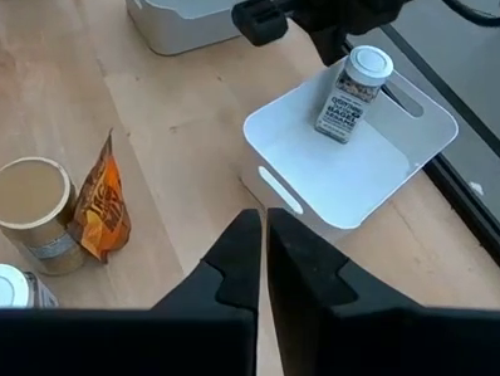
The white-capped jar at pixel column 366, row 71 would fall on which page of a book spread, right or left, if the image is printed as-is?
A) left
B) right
B
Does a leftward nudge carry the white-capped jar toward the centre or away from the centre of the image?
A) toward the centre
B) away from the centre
A
